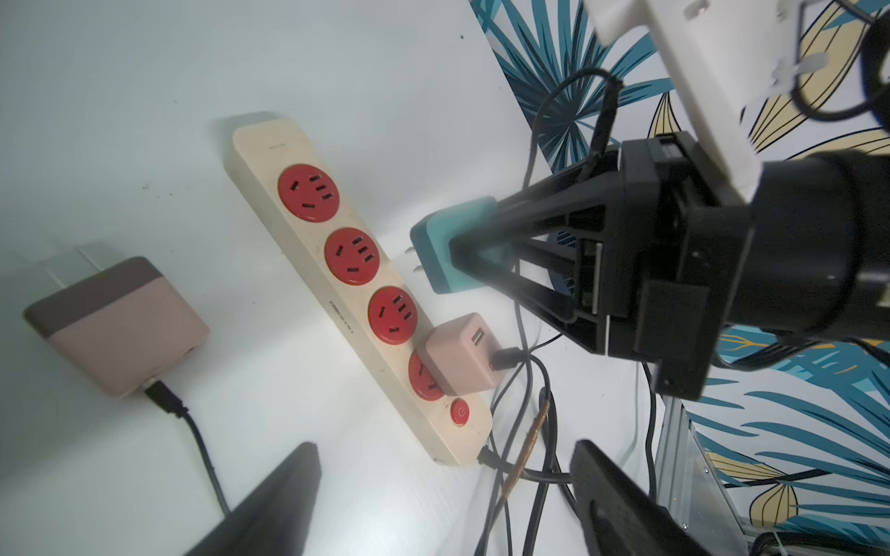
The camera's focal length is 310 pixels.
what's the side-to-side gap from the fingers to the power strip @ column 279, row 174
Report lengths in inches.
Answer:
3.9 inches to the left, approximately.
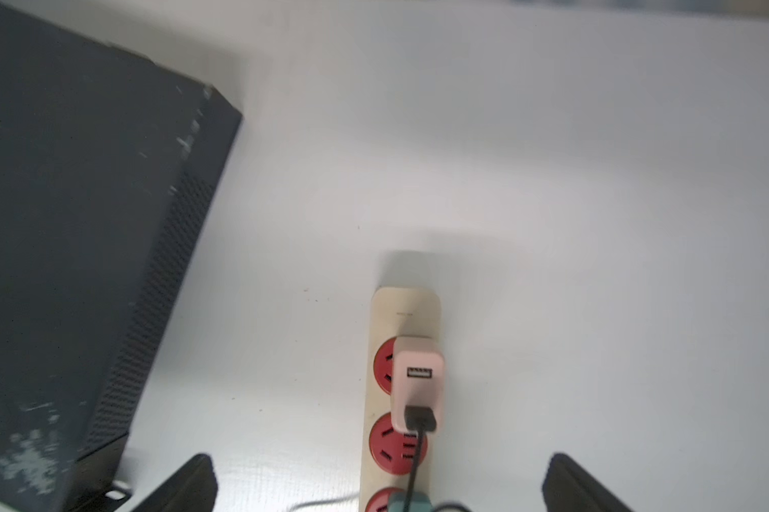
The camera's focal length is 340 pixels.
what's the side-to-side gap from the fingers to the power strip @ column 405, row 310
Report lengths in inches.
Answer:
0.6 inches to the right, approximately.
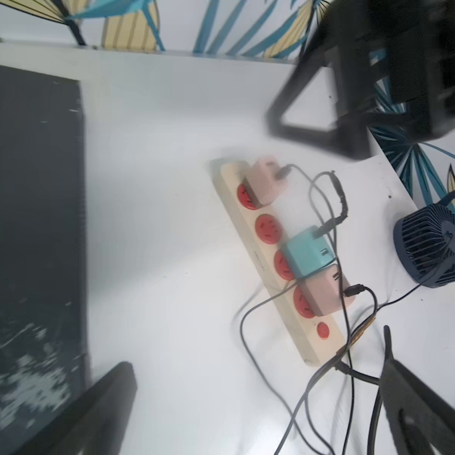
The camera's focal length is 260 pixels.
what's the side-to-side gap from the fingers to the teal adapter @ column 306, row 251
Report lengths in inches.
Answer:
2.1 inches to the right, approximately.
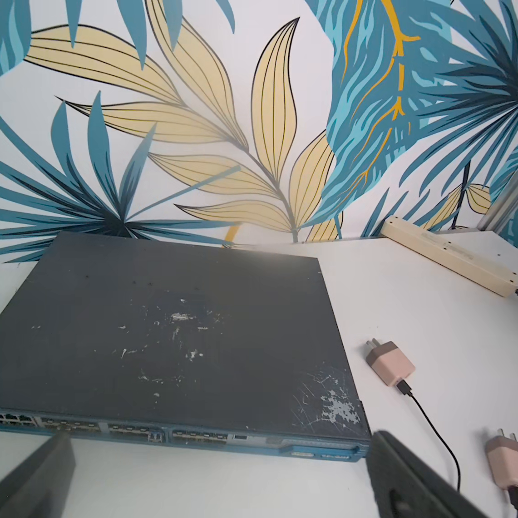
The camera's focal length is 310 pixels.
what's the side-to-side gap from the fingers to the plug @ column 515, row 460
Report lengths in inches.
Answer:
12.8 inches to the right, approximately.
